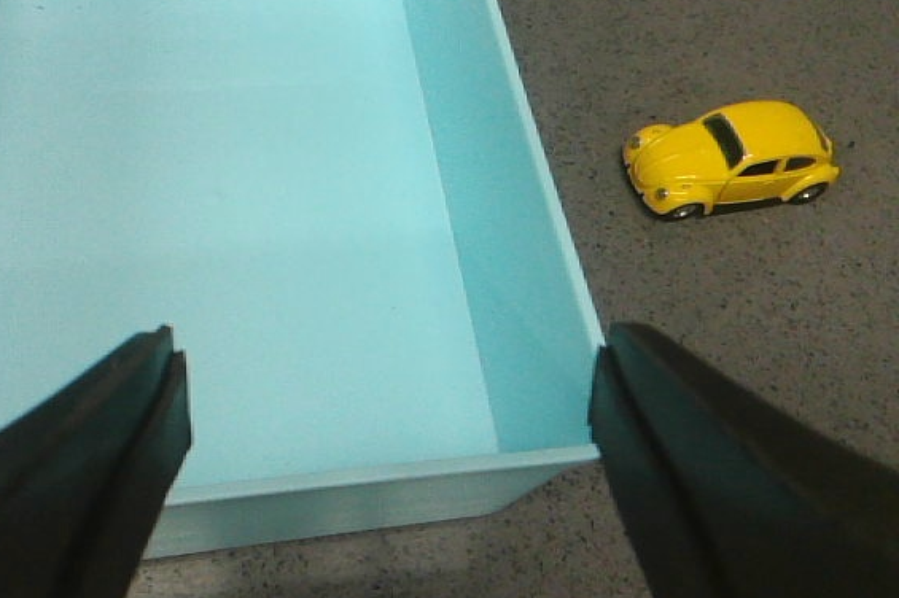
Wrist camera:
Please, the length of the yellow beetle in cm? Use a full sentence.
The object referred to as the yellow beetle is roughly 9.6 centimeters long.

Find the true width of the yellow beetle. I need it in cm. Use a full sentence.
The span of the yellow beetle from edge to edge is 4.5 centimeters.

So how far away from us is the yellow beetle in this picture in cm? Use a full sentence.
The yellow beetle sits 35.6 centimeters from the camera.

